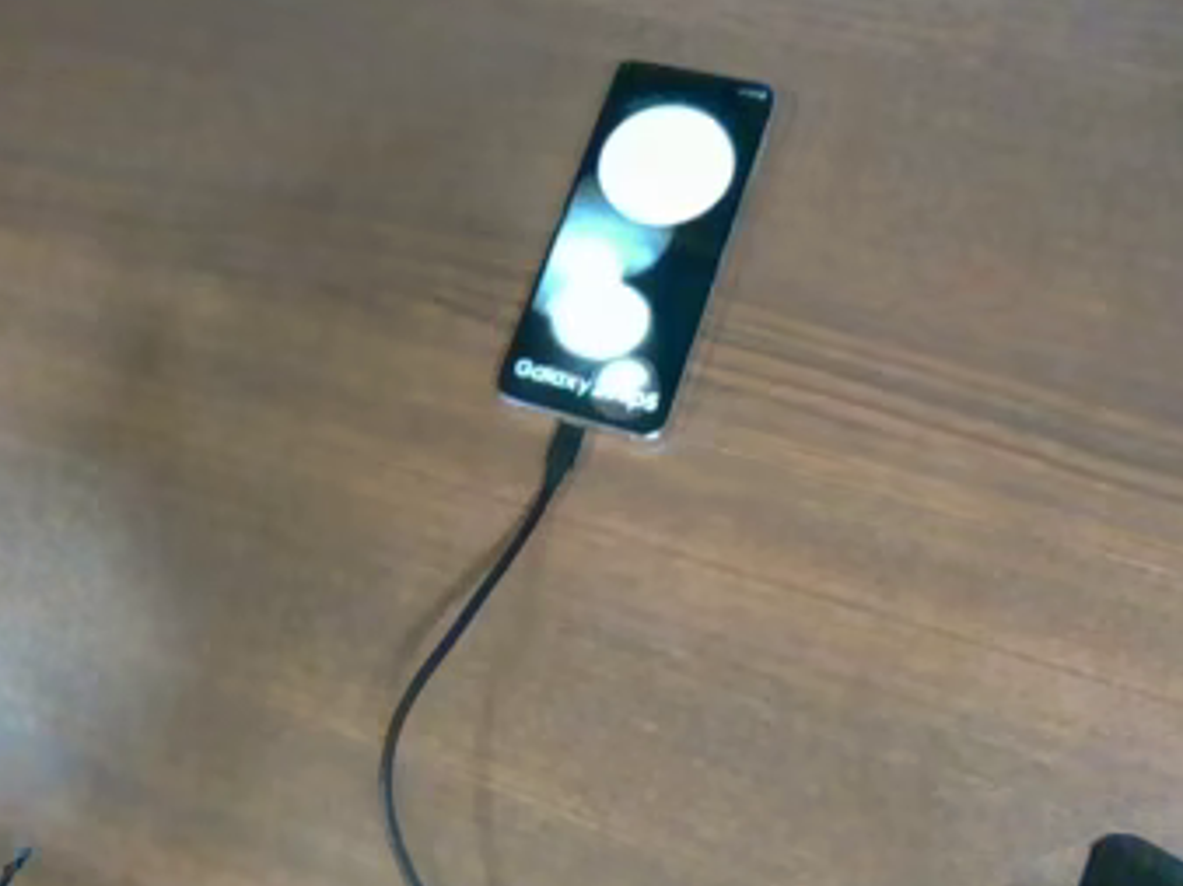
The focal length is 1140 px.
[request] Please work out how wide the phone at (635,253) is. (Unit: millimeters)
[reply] The phone at (635,253): about 70mm.
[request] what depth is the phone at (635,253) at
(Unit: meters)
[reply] About 0.471m from the camera.
